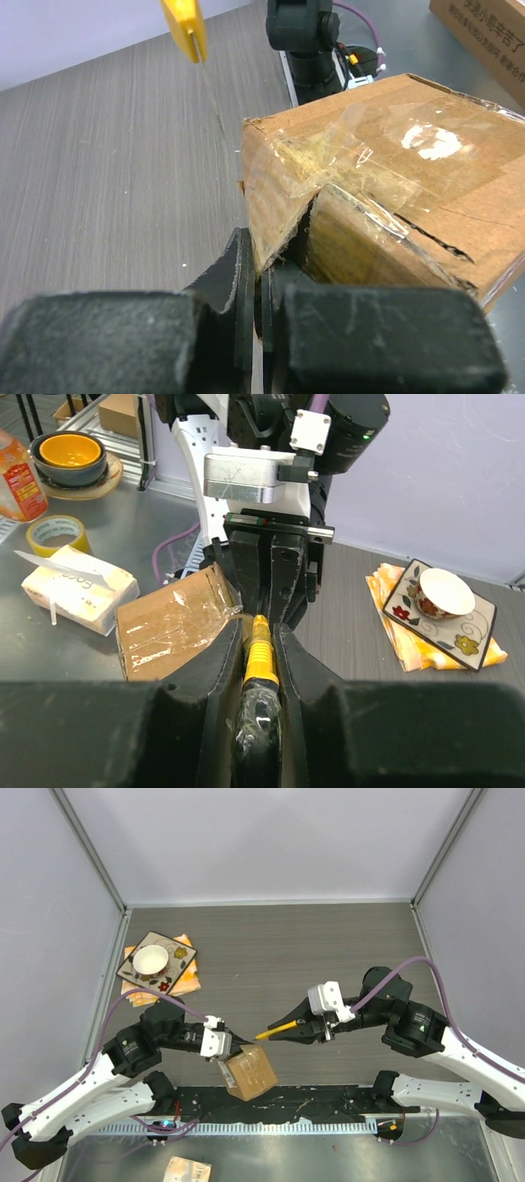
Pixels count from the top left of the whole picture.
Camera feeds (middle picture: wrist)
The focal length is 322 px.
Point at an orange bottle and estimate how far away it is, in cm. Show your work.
Position in the image: (18, 476)
Opposite edges: (24, 447), (24, 521)
Span in the image = 521 - 447 = 74 px
Physical span ≈ 13.8 cm
Depth = focal length * physical span / span in the image = 322 * 13.8 / 74 = 60.0 cm
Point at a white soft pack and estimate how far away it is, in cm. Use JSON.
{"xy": [77, 587], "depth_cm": 49.1}
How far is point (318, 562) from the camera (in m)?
0.261
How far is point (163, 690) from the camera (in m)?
0.039
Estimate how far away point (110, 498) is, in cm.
72.3
